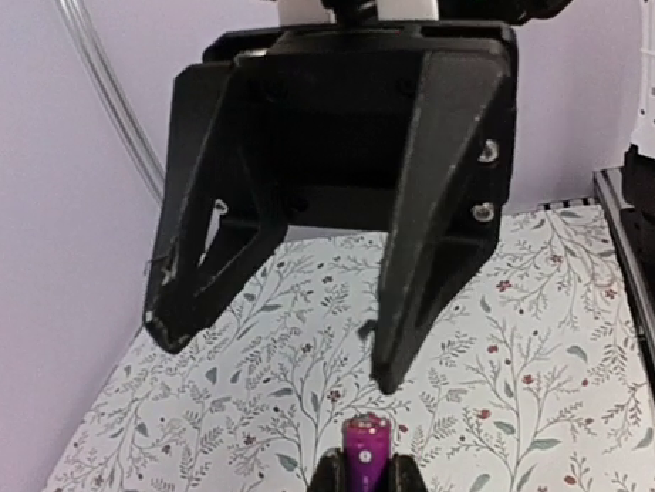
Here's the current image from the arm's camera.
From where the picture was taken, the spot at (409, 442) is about 43 cm away.
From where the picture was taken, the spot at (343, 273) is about 68 cm away.
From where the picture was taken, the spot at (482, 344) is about 49 cm away.
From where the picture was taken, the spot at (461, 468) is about 39 cm away.
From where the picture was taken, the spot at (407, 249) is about 9 cm away.
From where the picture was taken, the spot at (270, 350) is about 61 cm away.
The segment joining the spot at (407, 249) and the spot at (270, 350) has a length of 54 cm.
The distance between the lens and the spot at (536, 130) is 65 cm.
